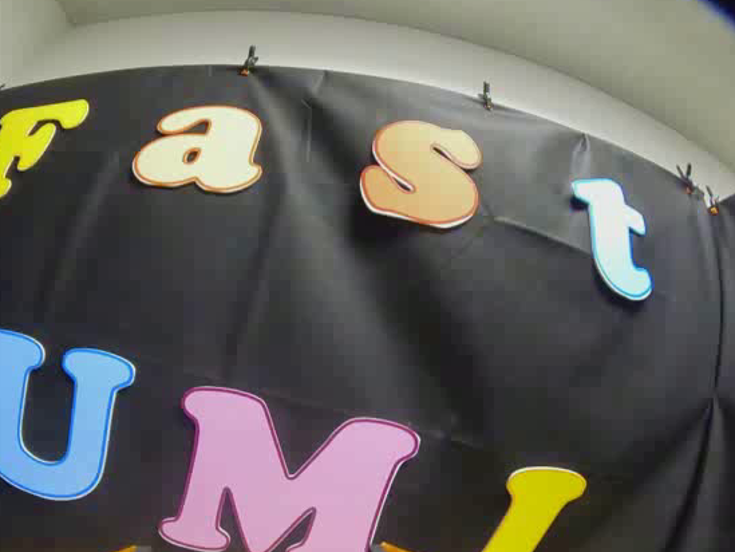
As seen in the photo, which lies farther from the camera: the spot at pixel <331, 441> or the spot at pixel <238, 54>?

spot at pixel <238, 54>

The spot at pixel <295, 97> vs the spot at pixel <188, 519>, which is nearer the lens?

spot at pixel <188, 519>

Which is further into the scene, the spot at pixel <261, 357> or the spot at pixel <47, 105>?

spot at pixel <47, 105>

